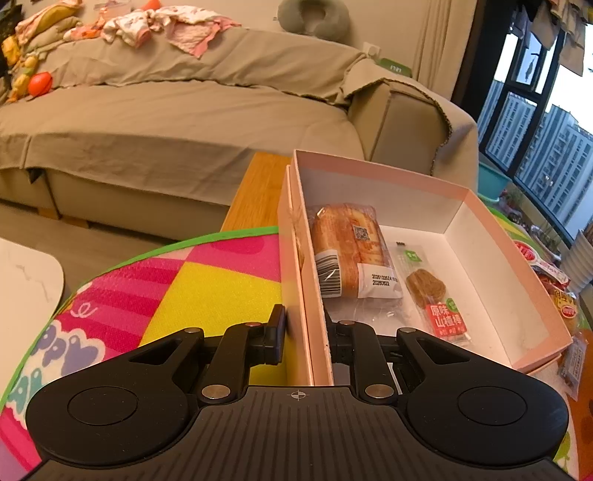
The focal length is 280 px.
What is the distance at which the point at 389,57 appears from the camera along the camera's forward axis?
107.5 cm

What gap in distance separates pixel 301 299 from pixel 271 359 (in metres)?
0.04

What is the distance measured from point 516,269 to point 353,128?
2.370 ft

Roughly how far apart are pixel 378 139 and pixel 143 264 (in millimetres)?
569

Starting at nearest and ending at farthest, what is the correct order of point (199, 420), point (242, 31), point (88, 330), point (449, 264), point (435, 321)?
1. point (199, 420)
2. point (88, 330)
3. point (435, 321)
4. point (449, 264)
5. point (242, 31)

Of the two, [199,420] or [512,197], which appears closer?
[199,420]

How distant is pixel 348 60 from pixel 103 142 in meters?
0.95

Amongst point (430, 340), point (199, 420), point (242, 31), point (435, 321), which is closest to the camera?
point (199, 420)

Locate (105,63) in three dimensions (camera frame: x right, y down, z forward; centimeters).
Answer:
(-93.6, -88.9, 88.9)

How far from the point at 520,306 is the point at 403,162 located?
1.715ft

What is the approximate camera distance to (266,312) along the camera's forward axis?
0.17 m

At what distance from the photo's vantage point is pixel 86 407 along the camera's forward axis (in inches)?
1.71

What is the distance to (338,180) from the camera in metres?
0.23

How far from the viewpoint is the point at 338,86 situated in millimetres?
998

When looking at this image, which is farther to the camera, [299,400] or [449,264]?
[449,264]

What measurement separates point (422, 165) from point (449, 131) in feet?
0.36

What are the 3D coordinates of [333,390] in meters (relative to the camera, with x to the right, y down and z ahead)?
(0.009, 0.036, 0.061)

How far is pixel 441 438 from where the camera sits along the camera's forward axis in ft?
0.14

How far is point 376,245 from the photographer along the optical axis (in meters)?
0.20

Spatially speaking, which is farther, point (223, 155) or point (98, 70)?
point (98, 70)

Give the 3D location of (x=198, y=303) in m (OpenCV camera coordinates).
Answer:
(-0.064, 0.038, 0.169)

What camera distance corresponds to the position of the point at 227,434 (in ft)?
0.15

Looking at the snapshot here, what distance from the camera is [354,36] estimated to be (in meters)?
1.03
